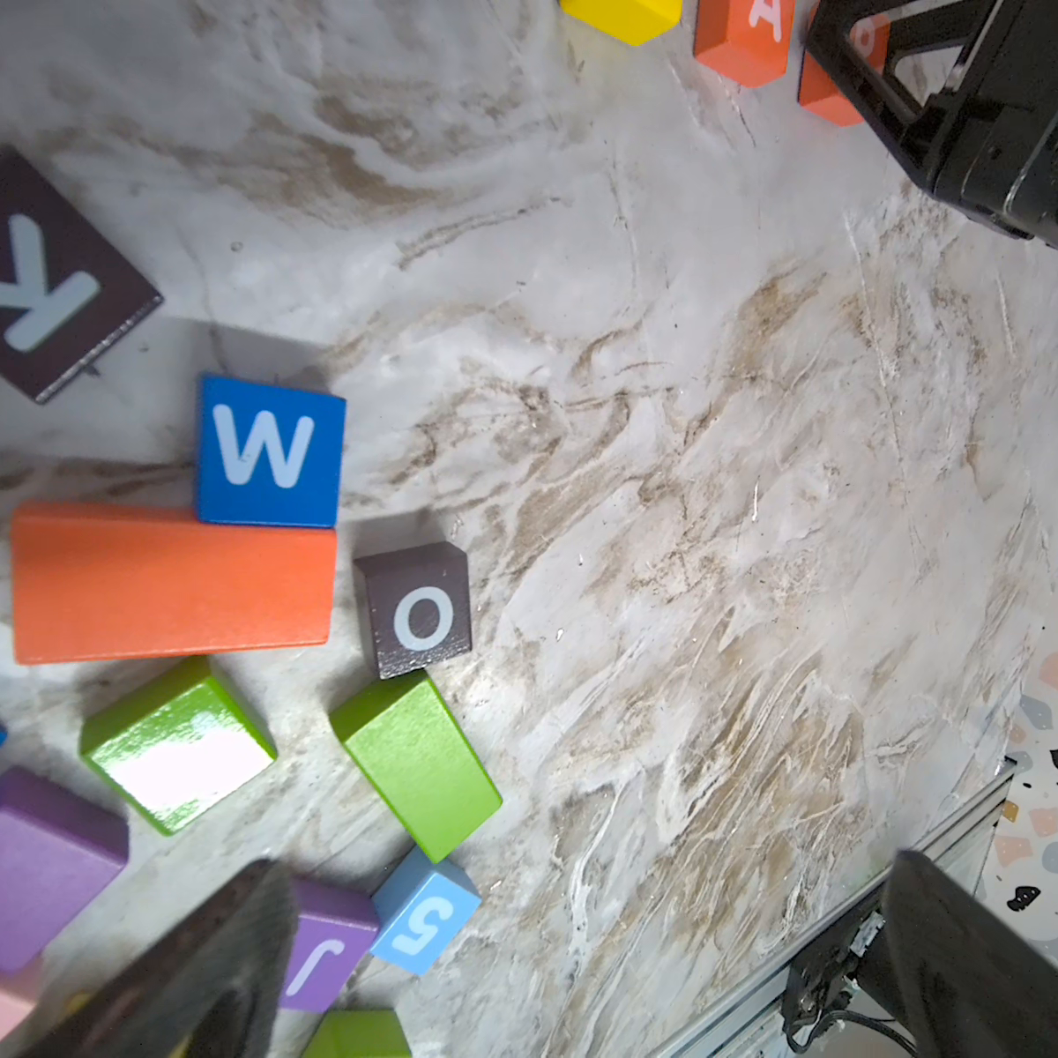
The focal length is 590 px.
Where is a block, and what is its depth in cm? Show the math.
Location: (132, 582)
Edge pixels: (172, 509), (177, 655)
Apparent size = √((177 - 172)² + (655 - 509)²) = 146 px
Real size ≈ 3.1 cm
Distance from the camera = focal length × real size / apparent size = 590 × 3.1 / 146 = 12.5 cm
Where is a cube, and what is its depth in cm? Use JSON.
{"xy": [397, 729], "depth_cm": 17.3}
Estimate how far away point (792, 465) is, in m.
0.276
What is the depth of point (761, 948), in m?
0.395
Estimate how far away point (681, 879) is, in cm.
31.3
